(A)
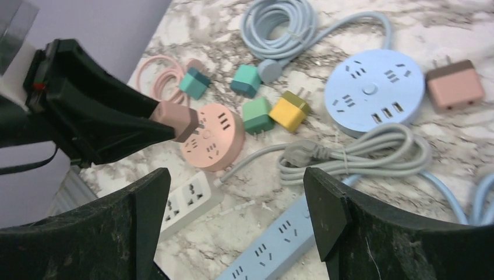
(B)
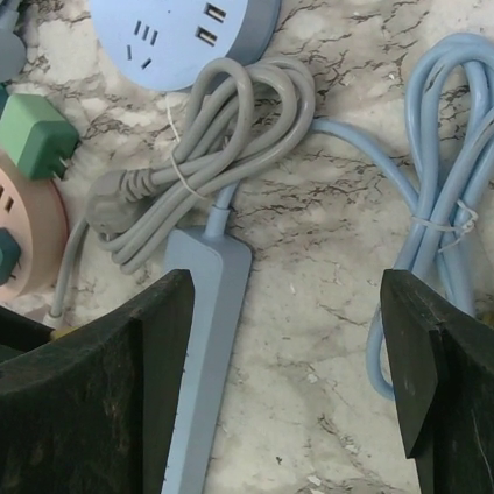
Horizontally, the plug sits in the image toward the left.
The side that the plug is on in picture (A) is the right.
